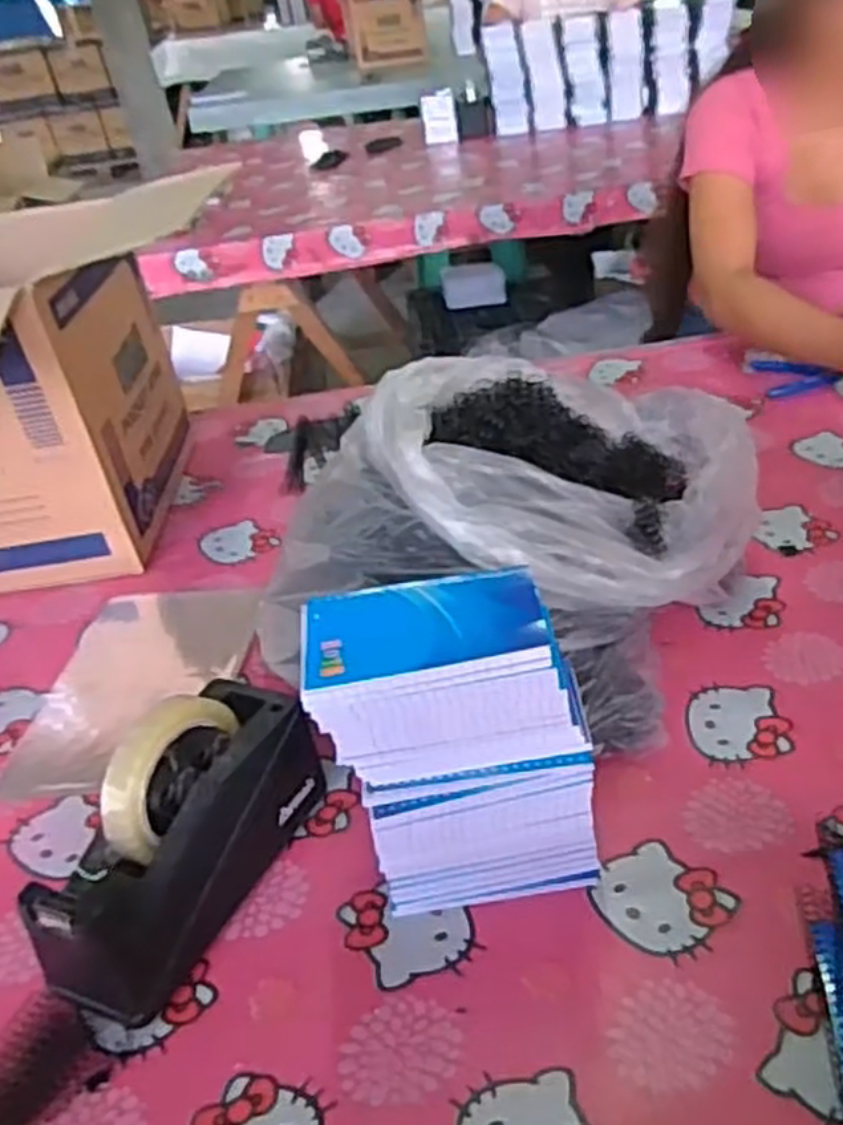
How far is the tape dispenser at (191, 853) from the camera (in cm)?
61.2
